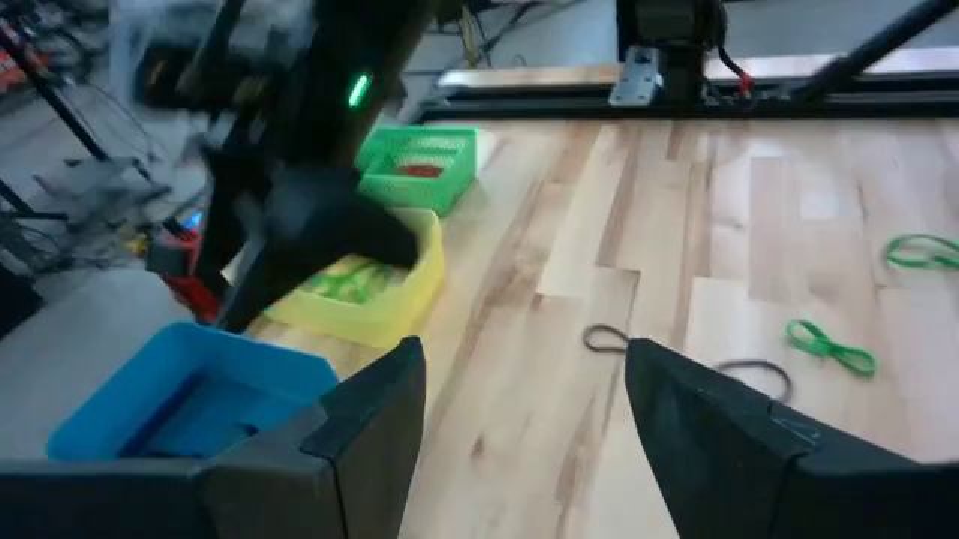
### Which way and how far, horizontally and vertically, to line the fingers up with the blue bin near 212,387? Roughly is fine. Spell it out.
Left: twenty-five centimetres, down: nineteen centimetres

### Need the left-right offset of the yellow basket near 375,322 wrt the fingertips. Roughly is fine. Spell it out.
Left: ten centimetres

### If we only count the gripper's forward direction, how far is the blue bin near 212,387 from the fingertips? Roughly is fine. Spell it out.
Twenty-seven centimetres

